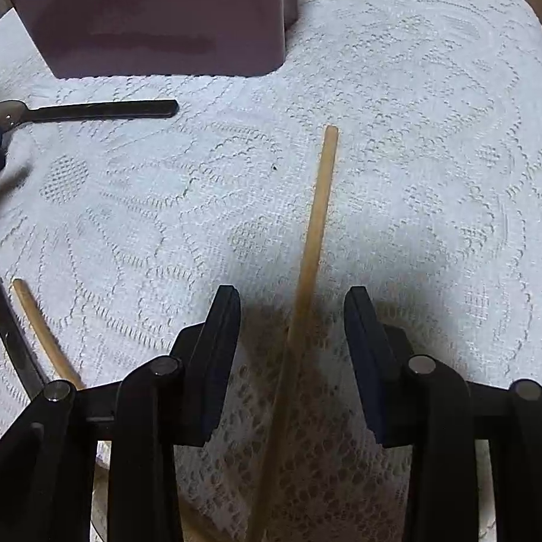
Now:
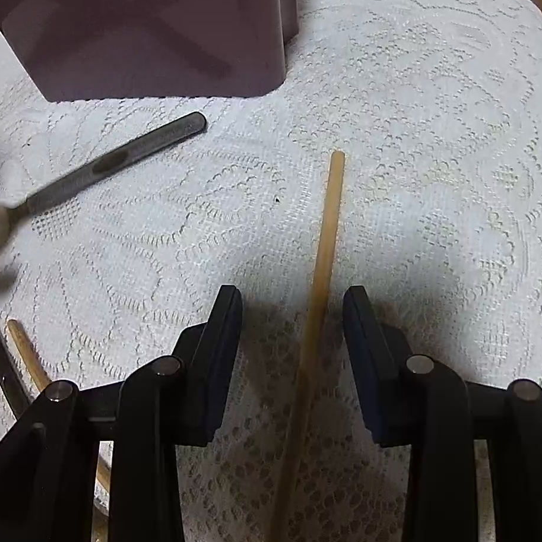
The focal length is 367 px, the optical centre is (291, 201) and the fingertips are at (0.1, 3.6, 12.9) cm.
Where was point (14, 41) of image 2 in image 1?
[26, 18]
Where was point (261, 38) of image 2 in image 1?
[264, 24]
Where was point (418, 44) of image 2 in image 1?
[411, 34]
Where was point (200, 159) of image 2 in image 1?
[204, 130]
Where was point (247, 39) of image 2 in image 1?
[251, 24]
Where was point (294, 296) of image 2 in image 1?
[289, 254]
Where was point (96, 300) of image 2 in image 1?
[101, 258]
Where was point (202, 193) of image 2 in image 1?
[205, 161]
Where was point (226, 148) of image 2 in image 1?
[228, 121]
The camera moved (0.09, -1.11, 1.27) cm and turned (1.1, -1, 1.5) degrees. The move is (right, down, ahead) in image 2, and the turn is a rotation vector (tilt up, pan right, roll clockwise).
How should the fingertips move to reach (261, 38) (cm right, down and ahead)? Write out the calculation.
Match in image 1: (264, 24)
Lens distortion: too large to triangulate
Depth by eye ≈ 15.9 cm
Right of the camera ≈ -1.4 cm
Down from the camera ≈ -7.6 cm
Offset = (right, down, depth) - fingertips = (-1.4, -7.6, 15.9) - (0.1, 3.6, 12.9) = (-1.5, -11.2, 3.0) cm
Would closing now pinch that exact spot? no
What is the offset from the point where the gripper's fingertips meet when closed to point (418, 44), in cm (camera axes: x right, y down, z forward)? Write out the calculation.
Match in image 1: (411, 34)
Lens distortion: too large to triangulate
Depth by eye ≈ 20.2 cm
Right of the camera ≈ 7.8 cm
Down from the camera ≈ -9.6 cm
Offset = (right, down, depth) - fingertips = (7.8, -9.6, 20.2) - (0.1, 3.6, 12.9) = (7.7, -13.2, 7.3) cm
Would closing now pinch that exact spot? no
